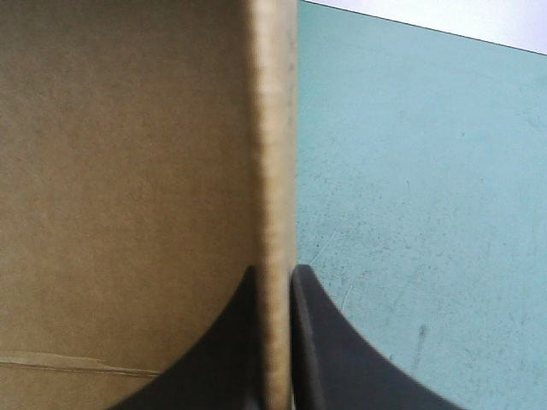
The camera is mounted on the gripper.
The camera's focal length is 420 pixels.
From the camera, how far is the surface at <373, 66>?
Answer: 51.0 centimeters.
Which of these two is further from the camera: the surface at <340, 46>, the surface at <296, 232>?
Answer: The surface at <340, 46>.
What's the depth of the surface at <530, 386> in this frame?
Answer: 36.0 centimeters.
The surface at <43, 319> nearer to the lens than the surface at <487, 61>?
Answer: Yes.
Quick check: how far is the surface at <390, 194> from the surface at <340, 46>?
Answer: 20.5 centimeters.
